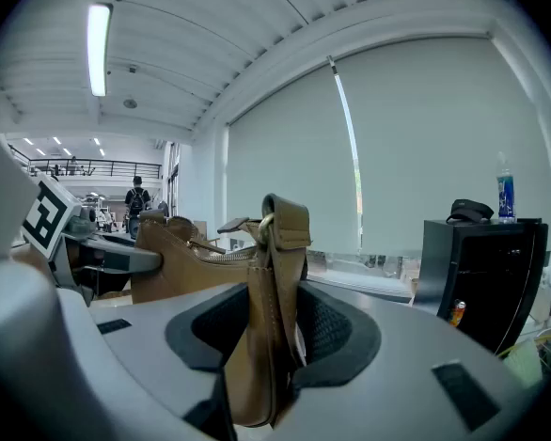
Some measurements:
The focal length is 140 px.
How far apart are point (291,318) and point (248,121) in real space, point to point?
A string stretched from point (291,318) to point (248,121) would measure 209.7 cm.
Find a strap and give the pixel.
(287,282)
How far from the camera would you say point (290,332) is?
The camera is separated from point (290,332) by 8.7 cm.
